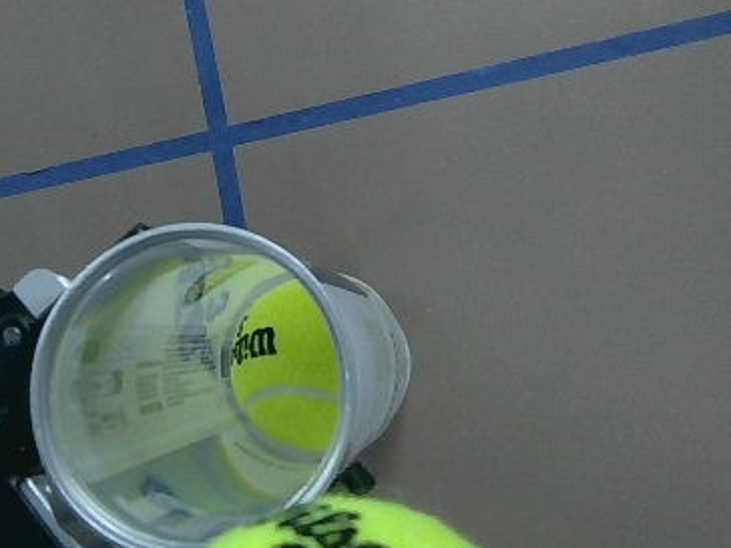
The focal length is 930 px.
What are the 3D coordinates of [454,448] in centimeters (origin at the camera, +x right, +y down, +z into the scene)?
(3.7, 7.4, 41.1)

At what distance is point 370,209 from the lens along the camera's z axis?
0.42 meters

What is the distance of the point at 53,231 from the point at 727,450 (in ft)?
1.02

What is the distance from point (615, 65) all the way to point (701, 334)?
11.9 centimetres

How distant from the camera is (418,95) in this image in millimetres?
421

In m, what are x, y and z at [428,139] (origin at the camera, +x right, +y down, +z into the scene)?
(0.028, -0.061, 0.419)

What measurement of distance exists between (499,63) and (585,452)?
6.75 inches

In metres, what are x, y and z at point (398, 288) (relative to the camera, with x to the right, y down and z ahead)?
(0.014, 0.006, 0.417)

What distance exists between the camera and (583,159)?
0.41 meters

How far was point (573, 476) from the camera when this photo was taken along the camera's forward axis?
405 mm

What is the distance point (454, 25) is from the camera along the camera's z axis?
0.42 m

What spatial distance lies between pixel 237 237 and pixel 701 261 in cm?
24.3

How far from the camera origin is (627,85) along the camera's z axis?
0.41 metres

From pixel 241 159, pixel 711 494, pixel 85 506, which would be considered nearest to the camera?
pixel 85 506

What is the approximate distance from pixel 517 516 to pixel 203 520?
19.9cm

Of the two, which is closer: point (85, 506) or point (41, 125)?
point (85, 506)

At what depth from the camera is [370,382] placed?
270 mm

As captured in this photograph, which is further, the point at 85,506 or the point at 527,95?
the point at 527,95

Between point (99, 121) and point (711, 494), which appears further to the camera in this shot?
point (99, 121)

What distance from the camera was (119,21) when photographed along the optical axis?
439mm

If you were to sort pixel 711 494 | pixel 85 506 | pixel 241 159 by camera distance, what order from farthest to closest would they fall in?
pixel 241 159 > pixel 711 494 > pixel 85 506

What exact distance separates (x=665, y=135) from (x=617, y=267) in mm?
61

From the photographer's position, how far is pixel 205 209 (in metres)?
0.43
